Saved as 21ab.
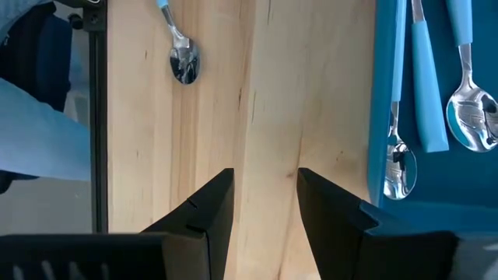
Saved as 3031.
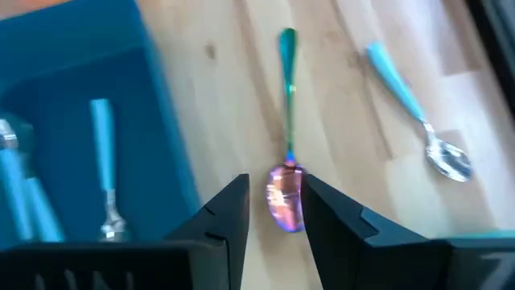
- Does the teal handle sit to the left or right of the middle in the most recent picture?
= right
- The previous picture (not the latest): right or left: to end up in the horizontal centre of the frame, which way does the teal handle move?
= left
